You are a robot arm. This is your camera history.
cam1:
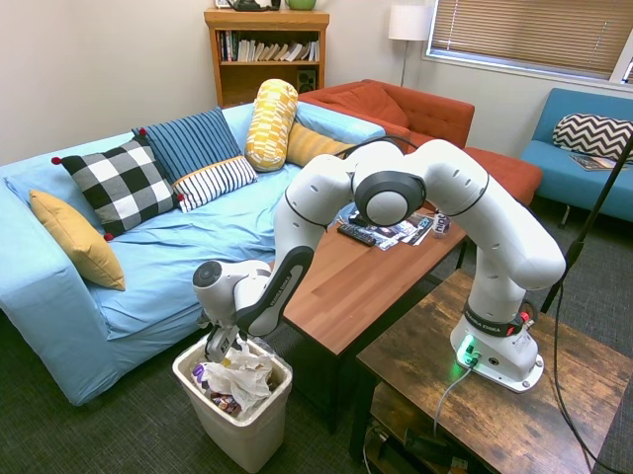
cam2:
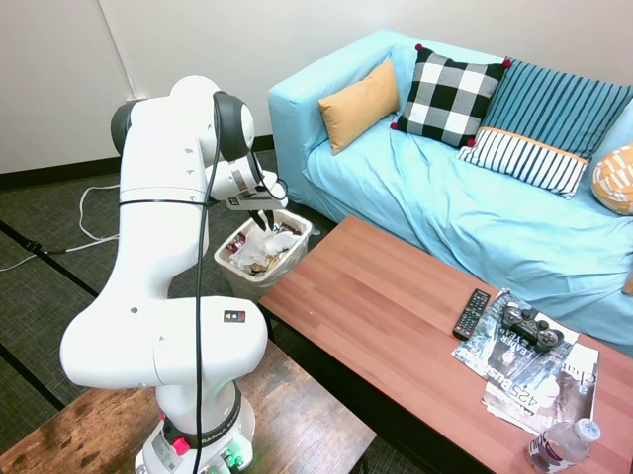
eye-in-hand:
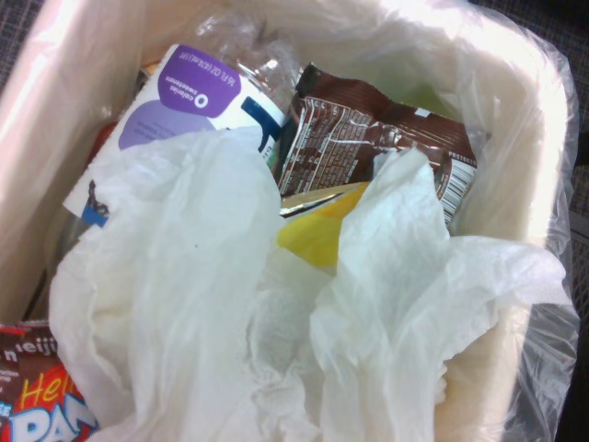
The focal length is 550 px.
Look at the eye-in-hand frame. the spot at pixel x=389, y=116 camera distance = 270 millimeters.
